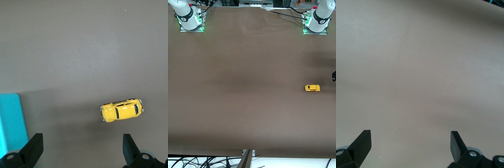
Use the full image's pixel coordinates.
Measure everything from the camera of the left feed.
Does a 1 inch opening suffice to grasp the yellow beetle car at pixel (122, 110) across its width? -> No.
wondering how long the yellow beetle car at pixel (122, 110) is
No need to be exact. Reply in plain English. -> 4 inches or so.
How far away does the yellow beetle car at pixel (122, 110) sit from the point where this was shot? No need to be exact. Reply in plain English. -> It's about 13 inches away.
